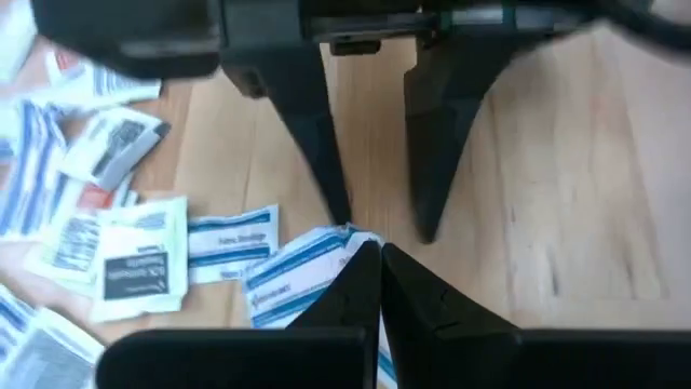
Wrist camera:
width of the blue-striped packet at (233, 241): 3.1 cm
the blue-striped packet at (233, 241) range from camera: 17.3 cm
